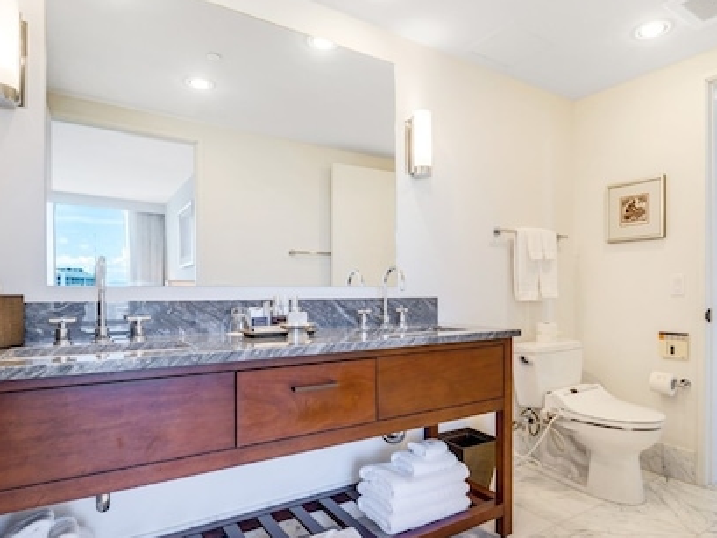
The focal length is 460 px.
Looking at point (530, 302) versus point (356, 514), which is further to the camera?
point (530, 302)

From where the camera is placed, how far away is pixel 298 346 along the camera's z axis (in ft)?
4.32

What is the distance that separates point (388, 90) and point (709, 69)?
162 cm

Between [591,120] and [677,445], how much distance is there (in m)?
1.94

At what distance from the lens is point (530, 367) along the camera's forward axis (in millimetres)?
2288

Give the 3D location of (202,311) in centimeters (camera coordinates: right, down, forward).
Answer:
(-57, 16, 177)

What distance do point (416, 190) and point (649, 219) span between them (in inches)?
52.1

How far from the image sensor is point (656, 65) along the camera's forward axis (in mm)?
2420

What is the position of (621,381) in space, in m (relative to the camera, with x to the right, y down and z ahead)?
(1.53, 0.65, 2.52)

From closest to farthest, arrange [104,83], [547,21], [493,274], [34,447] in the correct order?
[34,447] < [104,83] < [547,21] < [493,274]

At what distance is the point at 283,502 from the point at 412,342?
0.88m

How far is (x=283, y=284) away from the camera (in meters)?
1.95

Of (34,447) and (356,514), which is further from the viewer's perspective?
(356,514)

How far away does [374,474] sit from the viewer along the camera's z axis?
1.72 metres

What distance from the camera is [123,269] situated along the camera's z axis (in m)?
1.68

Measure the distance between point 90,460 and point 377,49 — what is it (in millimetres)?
1969

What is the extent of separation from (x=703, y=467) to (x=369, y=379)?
1959 mm

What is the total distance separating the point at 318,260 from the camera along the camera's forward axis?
204 centimetres

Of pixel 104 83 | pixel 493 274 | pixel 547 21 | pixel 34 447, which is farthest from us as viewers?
pixel 493 274

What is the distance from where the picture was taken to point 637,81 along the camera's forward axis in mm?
2546

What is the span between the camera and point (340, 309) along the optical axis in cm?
205

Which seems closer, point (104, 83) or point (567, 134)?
point (104, 83)

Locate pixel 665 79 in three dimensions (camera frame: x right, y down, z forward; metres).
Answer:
(1.66, -1.01, 2.42)
